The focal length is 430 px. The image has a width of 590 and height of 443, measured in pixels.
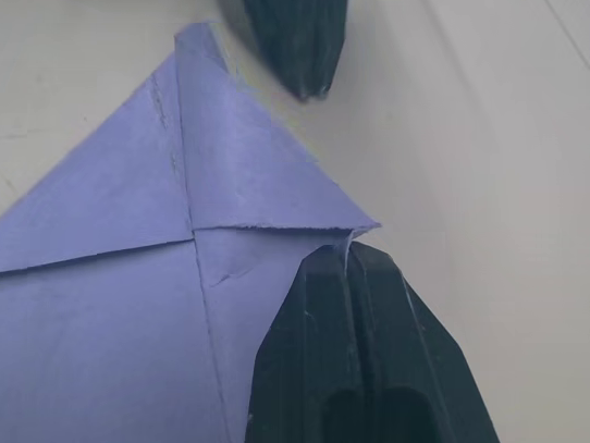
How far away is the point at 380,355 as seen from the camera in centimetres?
6.1

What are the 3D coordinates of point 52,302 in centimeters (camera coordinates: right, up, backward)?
(-4.8, -1.6, -8.5)

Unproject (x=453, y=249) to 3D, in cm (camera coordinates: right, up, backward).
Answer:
(5.1, -0.9, -13.5)

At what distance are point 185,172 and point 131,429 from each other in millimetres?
57

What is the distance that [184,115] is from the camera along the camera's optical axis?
4.51 inches

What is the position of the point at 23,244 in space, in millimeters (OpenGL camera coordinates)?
(-57, -5, -90)

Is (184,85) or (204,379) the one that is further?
(184,85)

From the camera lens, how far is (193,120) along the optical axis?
0.374 ft

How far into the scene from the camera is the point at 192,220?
0.100 m

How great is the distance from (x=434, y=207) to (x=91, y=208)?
10.3 centimetres

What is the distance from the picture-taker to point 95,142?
10.8 cm

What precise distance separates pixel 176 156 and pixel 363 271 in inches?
2.29

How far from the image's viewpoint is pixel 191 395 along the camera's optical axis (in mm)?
85

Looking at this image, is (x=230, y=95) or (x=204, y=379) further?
(x=230, y=95)

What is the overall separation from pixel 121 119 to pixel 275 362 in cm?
8.1

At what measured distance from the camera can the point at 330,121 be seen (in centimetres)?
14.0

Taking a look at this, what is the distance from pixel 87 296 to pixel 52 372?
15 millimetres

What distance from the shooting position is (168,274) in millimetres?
93

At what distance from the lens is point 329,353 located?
0.063 metres

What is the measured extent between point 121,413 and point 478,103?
174 millimetres
